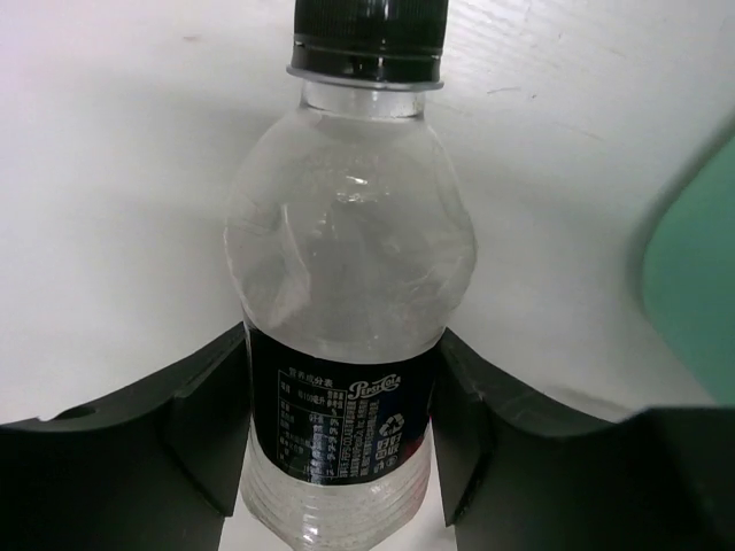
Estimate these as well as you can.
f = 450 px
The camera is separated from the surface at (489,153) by 160 mm.
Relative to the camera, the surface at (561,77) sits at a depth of 148 mm.
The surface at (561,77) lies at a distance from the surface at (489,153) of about 32 mm.
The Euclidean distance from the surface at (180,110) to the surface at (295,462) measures 121 mm.
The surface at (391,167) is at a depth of 102 mm.
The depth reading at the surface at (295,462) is 119 mm.
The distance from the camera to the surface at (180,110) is 154 mm.
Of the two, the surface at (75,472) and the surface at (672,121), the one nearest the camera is the surface at (75,472).
